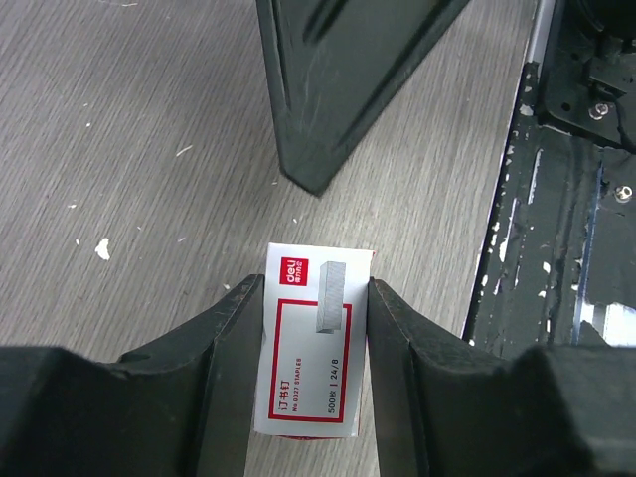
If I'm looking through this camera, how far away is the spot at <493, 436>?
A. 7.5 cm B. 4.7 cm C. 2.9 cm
B
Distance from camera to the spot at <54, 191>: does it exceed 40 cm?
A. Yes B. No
B
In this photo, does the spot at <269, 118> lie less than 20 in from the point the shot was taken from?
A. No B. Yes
B
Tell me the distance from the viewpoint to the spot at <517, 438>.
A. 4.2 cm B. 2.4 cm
A
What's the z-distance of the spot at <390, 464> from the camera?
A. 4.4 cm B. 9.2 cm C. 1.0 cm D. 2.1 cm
B
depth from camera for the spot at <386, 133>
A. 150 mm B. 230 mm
B
